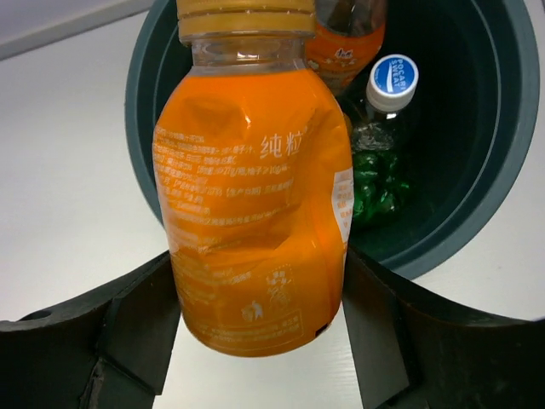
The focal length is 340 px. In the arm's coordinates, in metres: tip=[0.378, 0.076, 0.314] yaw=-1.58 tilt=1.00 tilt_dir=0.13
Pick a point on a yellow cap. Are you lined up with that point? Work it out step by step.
Yellow cap: pixel (201, 17)
Spot straight below the gripper: (262, 250)
Offset right in the picture ≈ -0.002 m
Offset up in the picture ≈ 0.067 m
Picture right, in the arm's axes = (cos(yaw), sin(yaw)) = (cos(-1.58), sin(-1.58)) = (-0.009, -1.000)
Picture up, in the arm's axes = (-sin(yaw), cos(yaw)) = (1.000, -0.009)
Move = offset right · picture right + offset up · picture up = -0.002 · (-0.009, -1.000) + 0.067 · (1.000, -0.009) = (0.067, 0.001) m
Goal = tip + move = (0.378, 0.076) + (0.067, 0.001) = (0.445, 0.077) m
Distance to move = √(0.067² + 0.001²) = 0.067 m
Lined up (within 0.02 m)? 0.067 ≥ 0.02, so no
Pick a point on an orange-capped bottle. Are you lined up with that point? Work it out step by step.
Orange-capped bottle: pixel (252, 161)
Spot straight below the gripper: (262, 250)
Offset right in the picture ≈ 0.012 m (as if seen from straight overhead; perspective puts the point's pixel left of the landing spot)
Offset up in the picture ≈ 0.026 m
Picture right, in the arm's axes = (cos(yaw), sin(yaw)) = (cos(-1.58), sin(-1.58)) = (-0.009, -1.000)
Picture up, in the arm's axes = (-sin(yaw), cos(yaw)) = (1.000, -0.009)
Move = offset right · picture right + offset up · picture up = 0.012 · (-0.009, -1.000) + 0.026 · (1.000, -0.009) = (0.026, -0.012) m
Goal = tip + move = (0.378, 0.076) + (0.026, -0.012) = (0.404, 0.064) m
Distance to move = √(0.026² + (-0.012)²) = 0.029 m
Lined up (within 0.02 m)? 0.029 ≥ 0.02, so no
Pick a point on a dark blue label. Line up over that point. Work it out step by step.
Dark blue label: pixel (394, 72)
Spot straight below the gripper: (262, 250)
Offset right in the picture ≈ 0.066 m
Offset up in the picture ≈ 0.097 m
Picture right, in the arm's axes = (cos(yaw), sin(yaw)) = (cos(-1.58), sin(-1.58)) = (-0.009, -1.000)
Picture up, in the arm's axes = (-sin(yaw), cos(yaw)) = (1.000, -0.009)
Move = offset right · picture right + offset up · picture up = 0.066 · (-0.009, -1.000) + 0.097 · (1.000, -0.009) = (0.096, -0.067) m
Goal = tip + move = (0.378, 0.076) + (0.096, -0.067) = (0.474, 0.009) m
Distance to move = √(0.096² + (-0.067)²) = 0.117 m
Already lined up (within 0.02 m)? 0.117 ≥ 0.02, so no
